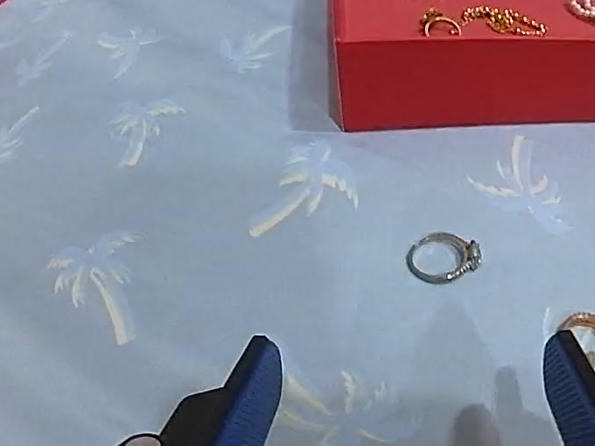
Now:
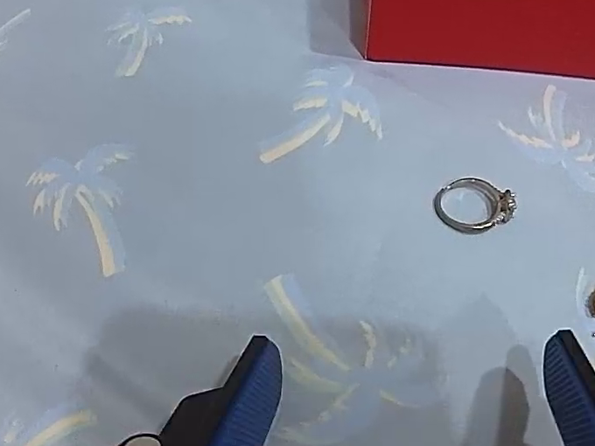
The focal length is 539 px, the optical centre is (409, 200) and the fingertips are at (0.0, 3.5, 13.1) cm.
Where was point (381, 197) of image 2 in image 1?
[358, 258]
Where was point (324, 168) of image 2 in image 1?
[306, 237]
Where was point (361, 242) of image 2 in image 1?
[340, 300]
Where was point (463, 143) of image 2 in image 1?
[433, 202]
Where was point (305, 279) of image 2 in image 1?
[291, 337]
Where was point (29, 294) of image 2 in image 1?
[55, 363]
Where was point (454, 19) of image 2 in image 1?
[418, 87]
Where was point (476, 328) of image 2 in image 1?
[448, 369]
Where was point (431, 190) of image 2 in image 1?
[403, 248]
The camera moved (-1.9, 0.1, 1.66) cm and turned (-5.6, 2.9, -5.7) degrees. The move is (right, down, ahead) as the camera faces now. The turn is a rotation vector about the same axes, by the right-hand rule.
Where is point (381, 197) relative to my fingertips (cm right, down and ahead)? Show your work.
In image 1: (358, 258)
Lens distortion: small
With the camera's turn undone = (358, 258) rotated by (5.6, -2.9, 5.7) degrees = (328, 199)
Shift in x = 328 - 381 = -53 px
Pixels from centre = 328 - 409 = -81 px
Depth = (focal length · move right - pixels from centre · move ahead) / shift = (539 · (-1.9) - (-81) · 1.66) / (-53) = (-1024.1 - (-134.46)) / (-53) = -889.64 / (-53) = 16.8 cm
Right of the camera = (x - centre x) · depth / focal length = (381 - 409) · 16.8 / 539 = -0.9 cm
Down from the camera = (y - centre y) · depth / focal length = (197 - 200) · 16.8 / 539 = -0.1 cm
Offset = (right, down, depth) - fingertips = (-0.9, -0.1, 16.8) - (0.0, 3.5, 13.1) = (-0.9, -3.6, 3.7) cm
Between the fingers? no
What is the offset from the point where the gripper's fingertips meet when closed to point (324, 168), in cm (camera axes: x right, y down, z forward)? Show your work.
In image 1: (306, 237)
Lens distortion: small
With the camera's turn undone = (306, 237) rotated by (5.6, -2.9, 5.7) degrees = (277, 173)
Shift in x = 277 - 324 = -47 px
Pixels from centre = 277 - 409 = -132 px
Depth = (focal length · move right - pixels from centre · move ahead) / shift = (539 · (-1.9) - (-132) · 1.66) / (-47) = (-1024.1 - (-219.12)) / (-47) = -804.98 / (-47) = 17.1 cm
Right of the camera = (x - centre x) · depth / focal length = (324 - 409) · 17.1 / 539 = -2.7 cm
Down from the camera = (y - centre y) · depth / focal length = (168 - 200) · 17.1 / 539 = -1.0 cm
Offset = (right, down, depth) - fingertips = (-2.7, -1.0, 17.1) - (0.0, 3.5, 13.1) = (-2.7, -4.5, 4.0) cm
Between the fingers? no
